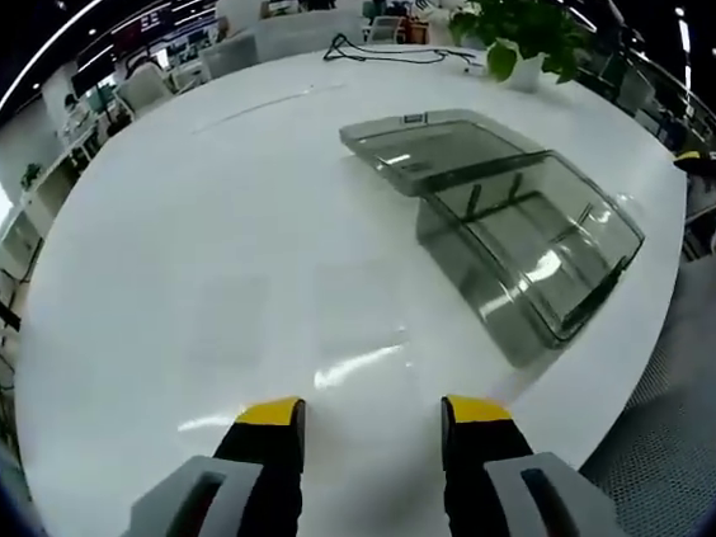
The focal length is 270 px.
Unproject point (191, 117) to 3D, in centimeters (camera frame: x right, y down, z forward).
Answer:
(-35.6, -32.3, 41.8)

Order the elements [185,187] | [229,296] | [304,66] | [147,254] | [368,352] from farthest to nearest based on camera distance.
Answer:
[304,66], [185,187], [147,254], [229,296], [368,352]

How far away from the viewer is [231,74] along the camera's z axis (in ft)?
2.264

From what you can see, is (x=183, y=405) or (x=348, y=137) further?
(x=348, y=137)

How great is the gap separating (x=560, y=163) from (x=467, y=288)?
15.8cm

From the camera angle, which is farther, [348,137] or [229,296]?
[348,137]

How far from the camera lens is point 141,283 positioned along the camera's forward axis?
17.1 centimetres

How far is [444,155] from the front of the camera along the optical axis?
197 mm

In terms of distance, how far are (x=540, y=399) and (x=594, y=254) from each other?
0.145 metres

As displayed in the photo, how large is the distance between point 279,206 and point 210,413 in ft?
0.523

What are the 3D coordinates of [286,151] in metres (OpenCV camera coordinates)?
(-0.078, -0.126, 0.262)

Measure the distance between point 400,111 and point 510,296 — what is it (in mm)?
312

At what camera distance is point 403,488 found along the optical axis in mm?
93

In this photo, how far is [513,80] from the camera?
42.9 centimetres

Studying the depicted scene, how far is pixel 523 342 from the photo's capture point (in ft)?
0.351

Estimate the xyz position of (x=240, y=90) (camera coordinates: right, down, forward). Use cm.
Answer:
(-27.9, -41.8, 48.1)

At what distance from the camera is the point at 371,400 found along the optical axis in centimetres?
12.1

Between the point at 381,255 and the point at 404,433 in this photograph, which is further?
the point at 381,255

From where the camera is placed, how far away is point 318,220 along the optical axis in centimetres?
19.4

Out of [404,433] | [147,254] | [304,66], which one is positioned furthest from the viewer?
[304,66]

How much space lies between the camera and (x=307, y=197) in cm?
21.1

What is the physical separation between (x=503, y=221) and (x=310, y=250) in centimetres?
14.8

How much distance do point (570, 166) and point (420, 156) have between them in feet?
0.455
